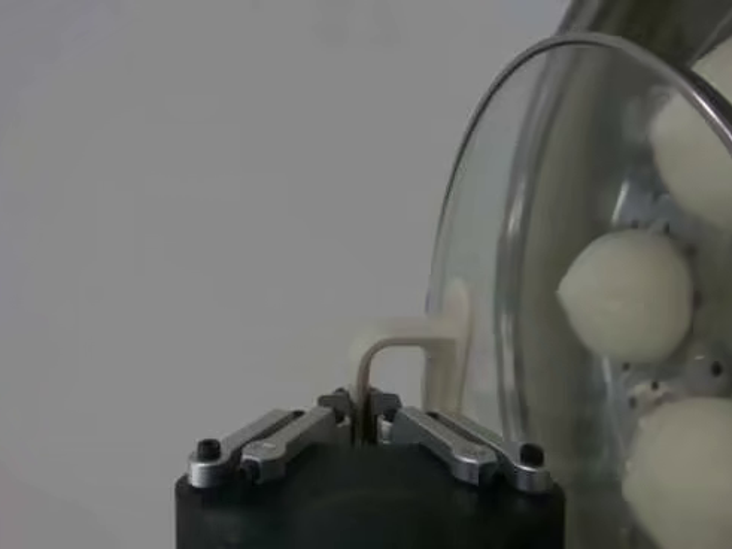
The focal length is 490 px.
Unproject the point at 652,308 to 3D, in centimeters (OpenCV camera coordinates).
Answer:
(14.8, 1.7, 26.1)

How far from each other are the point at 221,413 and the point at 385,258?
0.250 m

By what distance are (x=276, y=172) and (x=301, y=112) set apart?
2.47 inches

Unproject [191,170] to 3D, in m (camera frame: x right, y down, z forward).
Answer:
(-0.176, -0.104, 0.483)

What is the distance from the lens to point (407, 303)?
51.7cm

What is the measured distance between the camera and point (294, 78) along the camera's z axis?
0.465 meters

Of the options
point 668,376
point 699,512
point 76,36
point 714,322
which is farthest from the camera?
point 76,36

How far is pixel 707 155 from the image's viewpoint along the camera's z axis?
9.36 inches

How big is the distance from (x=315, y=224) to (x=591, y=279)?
285mm

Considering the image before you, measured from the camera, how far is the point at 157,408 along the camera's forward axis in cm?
53.2

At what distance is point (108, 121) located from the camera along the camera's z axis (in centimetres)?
46.9

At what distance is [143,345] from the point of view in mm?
518

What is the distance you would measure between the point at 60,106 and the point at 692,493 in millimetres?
565

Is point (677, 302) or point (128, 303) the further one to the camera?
point (128, 303)

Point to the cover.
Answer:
(574,226)

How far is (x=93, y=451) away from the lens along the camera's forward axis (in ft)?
1.768

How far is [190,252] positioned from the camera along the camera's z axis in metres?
0.500

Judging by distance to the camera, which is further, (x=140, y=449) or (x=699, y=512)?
(x=140, y=449)
